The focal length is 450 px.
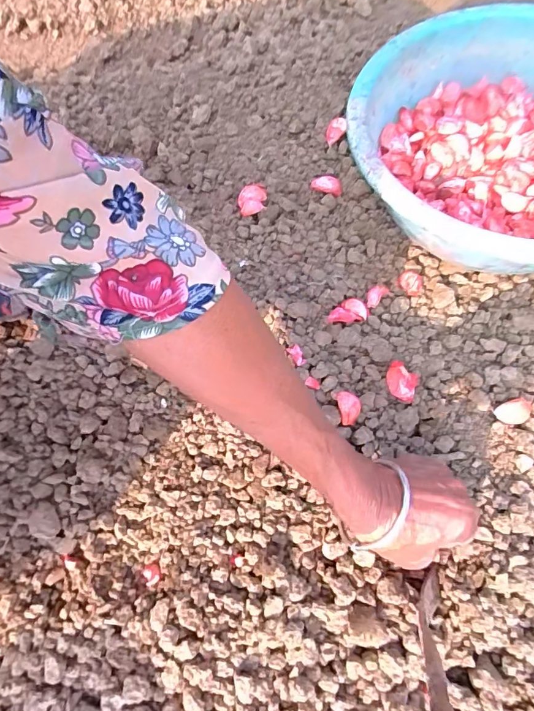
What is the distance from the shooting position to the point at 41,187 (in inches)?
6.44

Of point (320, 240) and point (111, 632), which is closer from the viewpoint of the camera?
point (111, 632)

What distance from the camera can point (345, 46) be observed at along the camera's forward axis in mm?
619

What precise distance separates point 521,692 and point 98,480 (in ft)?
1.249

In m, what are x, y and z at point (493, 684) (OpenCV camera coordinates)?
(0.170, 0.247, 0.336)

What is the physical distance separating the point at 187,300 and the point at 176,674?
0.300 m

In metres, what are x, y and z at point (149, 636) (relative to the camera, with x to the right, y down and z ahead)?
(-0.093, 0.223, 0.356)

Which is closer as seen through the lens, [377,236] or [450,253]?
[450,253]

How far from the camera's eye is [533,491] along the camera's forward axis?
39.1 cm

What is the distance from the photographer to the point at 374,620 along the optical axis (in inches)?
13.60

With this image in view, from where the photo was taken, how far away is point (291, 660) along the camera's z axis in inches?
13.92

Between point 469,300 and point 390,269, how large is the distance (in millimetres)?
86

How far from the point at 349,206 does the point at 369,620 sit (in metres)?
0.418

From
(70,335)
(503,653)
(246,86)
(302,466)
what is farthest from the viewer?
(246,86)

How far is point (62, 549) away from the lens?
391 mm

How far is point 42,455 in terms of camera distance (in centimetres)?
42.2

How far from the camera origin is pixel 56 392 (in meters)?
0.449

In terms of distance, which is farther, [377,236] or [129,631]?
[377,236]

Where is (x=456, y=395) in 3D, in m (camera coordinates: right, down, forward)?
(0.179, 0.038, 0.422)

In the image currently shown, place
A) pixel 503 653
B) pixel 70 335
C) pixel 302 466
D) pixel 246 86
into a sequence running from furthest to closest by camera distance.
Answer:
pixel 246 86 → pixel 70 335 → pixel 503 653 → pixel 302 466

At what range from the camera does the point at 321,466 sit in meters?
0.286

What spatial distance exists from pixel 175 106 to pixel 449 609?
638 mm

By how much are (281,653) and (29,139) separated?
387mm
